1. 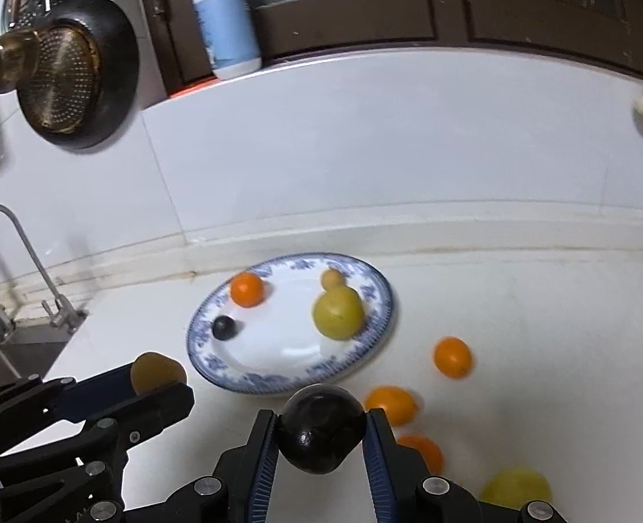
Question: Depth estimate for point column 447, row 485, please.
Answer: It's 6.8 cm away.

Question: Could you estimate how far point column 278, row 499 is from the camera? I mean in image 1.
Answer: Looks like 20.2 cm.

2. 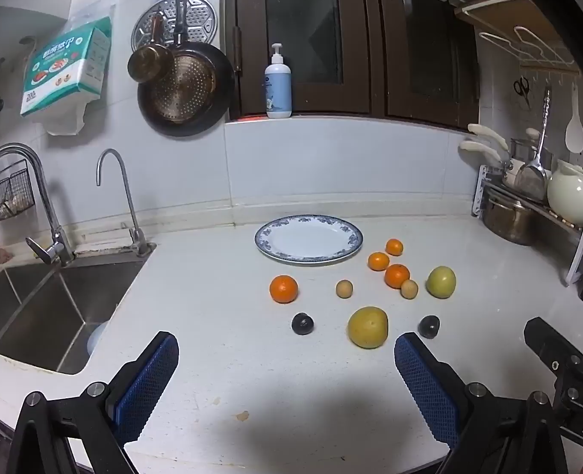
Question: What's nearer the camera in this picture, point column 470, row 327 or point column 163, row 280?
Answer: The nearer one is point column 470, row 327.

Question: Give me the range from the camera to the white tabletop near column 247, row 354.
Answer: Roughly 28.3 cm.

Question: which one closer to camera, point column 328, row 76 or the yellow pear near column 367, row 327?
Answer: The yellow pear near column 367, row 327 is the nearer one.

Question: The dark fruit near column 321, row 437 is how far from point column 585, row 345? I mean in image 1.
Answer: Estimated: 30.2 cm.

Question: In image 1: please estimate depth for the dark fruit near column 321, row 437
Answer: 9.9 cm or so.

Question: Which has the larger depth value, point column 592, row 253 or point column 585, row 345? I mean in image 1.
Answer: It would be point column 592, row 253.

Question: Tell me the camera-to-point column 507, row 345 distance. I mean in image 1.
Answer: Its depth is about 28.7 cm.

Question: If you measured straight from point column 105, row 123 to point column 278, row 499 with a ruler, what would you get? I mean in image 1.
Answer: Around 45.9 cm.

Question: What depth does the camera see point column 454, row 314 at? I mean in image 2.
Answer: 32.1 cm.

